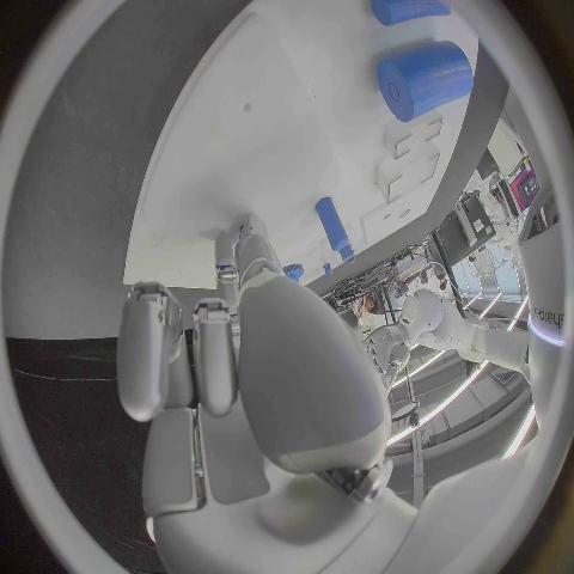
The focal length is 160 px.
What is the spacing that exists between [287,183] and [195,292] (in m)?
0.223

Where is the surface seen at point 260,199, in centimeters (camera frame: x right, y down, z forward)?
(-1.8, -5.9, 12.8)

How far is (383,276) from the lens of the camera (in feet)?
2.312

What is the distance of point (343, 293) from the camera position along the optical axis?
2.638 ft

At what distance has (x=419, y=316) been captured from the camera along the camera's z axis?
29.1 cm

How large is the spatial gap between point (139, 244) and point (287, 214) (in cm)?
14.5

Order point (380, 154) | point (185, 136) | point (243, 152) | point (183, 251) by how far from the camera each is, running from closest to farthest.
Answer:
1. point (185, 136)
2. point (243, 152)
3. point (380, 154)
4. point (183, 251)

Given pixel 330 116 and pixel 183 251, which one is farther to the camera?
pixel 183 251

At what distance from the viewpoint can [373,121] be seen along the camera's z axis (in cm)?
8.4

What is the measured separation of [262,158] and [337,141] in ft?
0.188

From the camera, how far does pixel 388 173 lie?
0.124 m

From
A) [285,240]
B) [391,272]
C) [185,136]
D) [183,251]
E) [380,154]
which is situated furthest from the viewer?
[391,272]

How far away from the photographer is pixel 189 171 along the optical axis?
8.3cm

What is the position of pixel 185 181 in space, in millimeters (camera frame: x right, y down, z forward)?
(-63, -56, 87)

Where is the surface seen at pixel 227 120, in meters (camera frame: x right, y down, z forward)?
(-0.029, -0.073, 0.067)

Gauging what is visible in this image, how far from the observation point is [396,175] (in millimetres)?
120

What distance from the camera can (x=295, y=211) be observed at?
0.156 metres

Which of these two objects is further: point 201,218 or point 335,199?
point 335,199

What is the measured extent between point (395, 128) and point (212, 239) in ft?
0.612

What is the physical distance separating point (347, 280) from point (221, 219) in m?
0.648

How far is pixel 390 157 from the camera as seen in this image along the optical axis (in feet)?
0.375

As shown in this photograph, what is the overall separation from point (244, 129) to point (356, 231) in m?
0.218

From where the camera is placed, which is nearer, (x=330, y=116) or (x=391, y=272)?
(x=330, y=116)
